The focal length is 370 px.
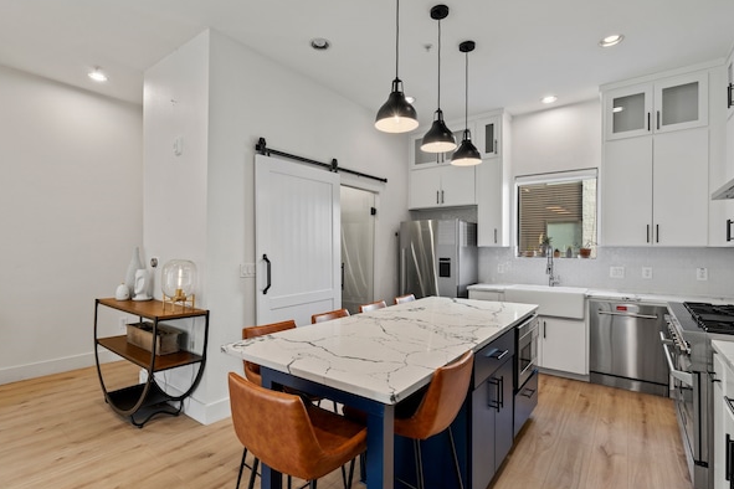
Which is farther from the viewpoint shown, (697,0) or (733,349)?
(697,0)

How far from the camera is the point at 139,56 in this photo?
3.19 meters

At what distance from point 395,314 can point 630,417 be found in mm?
2138

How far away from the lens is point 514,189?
4.66m

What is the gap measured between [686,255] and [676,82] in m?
1.62

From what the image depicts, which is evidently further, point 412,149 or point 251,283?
point 412,149

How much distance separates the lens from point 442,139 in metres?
2.45

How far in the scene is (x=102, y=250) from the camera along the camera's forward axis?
4.05 metres

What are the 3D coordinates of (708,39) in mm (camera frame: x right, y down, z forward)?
(2654, -1597, 2955)

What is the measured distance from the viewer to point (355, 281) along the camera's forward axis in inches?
187

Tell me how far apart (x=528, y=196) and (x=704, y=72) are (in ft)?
6.13

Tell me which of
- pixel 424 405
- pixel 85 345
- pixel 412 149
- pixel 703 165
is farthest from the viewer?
pixel 412 149

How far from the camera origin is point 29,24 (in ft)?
8.93

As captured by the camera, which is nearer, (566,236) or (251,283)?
(251,283)

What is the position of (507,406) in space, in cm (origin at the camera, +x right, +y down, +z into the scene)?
(85, 98, 222)

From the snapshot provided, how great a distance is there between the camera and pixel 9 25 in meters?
2.74

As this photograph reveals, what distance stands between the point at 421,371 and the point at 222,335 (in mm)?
2033

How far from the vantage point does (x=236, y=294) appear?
2953 mm

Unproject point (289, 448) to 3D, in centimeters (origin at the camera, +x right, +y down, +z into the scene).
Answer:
(-25, 65, 116)

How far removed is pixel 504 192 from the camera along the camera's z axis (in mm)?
4442

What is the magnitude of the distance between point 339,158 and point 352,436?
3061mm

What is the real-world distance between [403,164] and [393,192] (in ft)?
1.61

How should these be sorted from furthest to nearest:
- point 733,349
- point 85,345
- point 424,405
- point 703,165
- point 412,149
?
point 412,149, point 85,345, point 703,165, point 733,349, point 424,405
